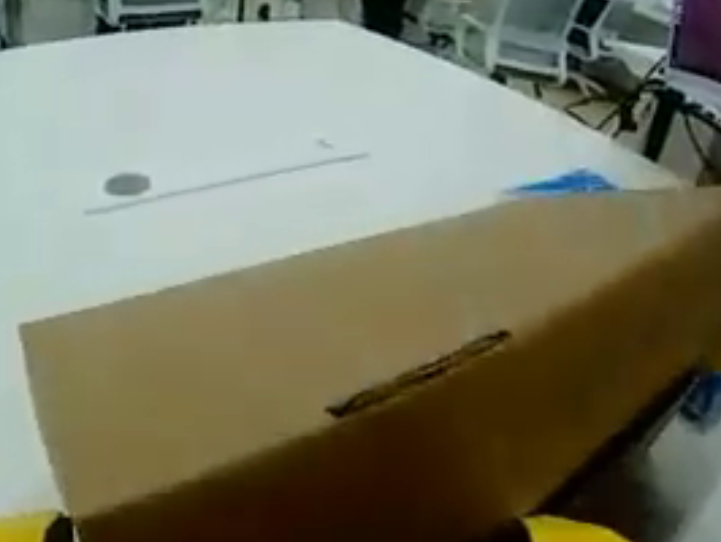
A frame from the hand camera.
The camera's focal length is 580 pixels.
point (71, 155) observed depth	19.2 in
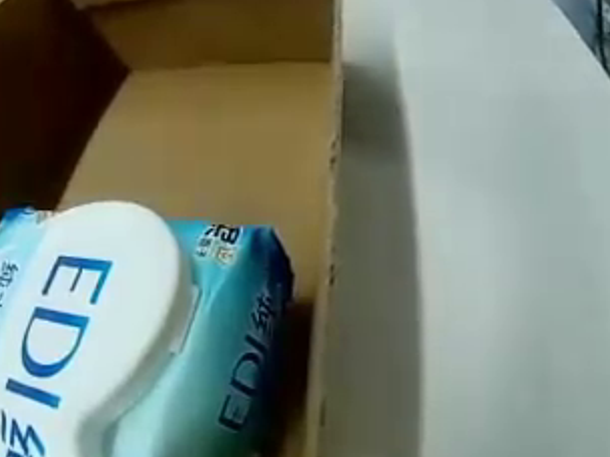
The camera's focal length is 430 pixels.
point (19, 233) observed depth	3.9 in
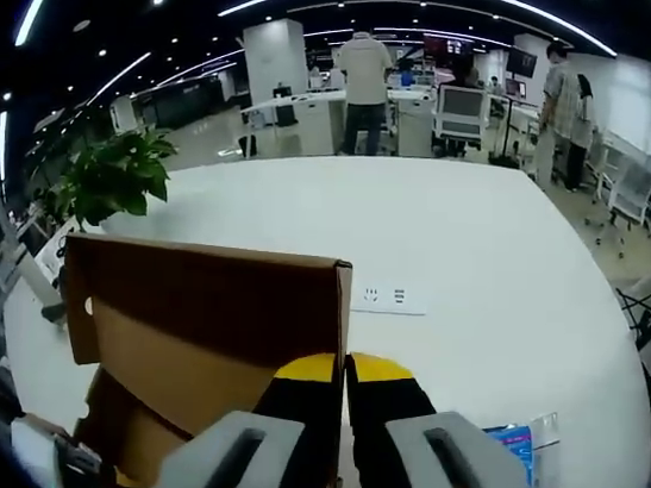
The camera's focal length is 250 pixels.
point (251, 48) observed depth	153.1 in
